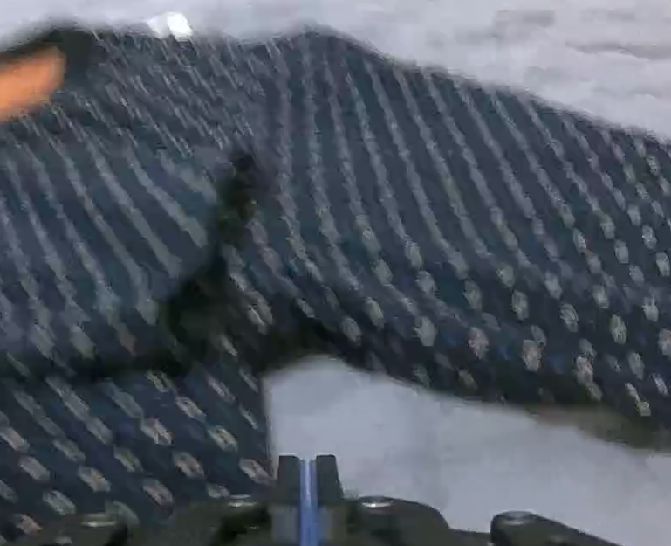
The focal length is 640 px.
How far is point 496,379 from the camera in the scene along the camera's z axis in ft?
0.565

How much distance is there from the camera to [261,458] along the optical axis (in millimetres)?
160

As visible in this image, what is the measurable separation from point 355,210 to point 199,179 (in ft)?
0.180

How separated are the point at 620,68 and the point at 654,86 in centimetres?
2.3

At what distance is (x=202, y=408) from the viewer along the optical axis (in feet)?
0.554

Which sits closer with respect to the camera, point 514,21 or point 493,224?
point 493,224

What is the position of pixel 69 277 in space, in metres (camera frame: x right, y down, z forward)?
(-0.085, 0.001, 0.196)

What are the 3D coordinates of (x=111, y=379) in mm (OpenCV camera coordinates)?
(-64, 30, 177)

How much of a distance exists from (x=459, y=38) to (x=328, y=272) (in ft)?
0.725

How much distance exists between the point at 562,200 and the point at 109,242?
15.5 centimetres

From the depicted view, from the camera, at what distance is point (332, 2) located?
1.319 ft

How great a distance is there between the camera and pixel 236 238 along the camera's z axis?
20.5 centimetres

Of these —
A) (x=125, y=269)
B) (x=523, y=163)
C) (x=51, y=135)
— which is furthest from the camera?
(x=51, y=135)

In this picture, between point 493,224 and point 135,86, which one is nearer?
point 493,224

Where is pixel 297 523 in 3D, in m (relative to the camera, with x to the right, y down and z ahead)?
(-0.006, 0.038, 0.093)

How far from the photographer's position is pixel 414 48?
342 millimetres

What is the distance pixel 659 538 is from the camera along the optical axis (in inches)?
5.68

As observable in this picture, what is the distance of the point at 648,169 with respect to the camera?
227 mm

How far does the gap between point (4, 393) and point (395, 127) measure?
0.585 ft

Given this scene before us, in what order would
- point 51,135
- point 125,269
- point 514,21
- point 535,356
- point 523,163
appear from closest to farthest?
point 535,356
point 125,269
point 523,163
point 51,135
point 514,21

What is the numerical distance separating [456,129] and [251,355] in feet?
0.429

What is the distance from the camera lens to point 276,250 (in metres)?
0.201

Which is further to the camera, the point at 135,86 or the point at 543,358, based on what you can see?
the point at 135,86
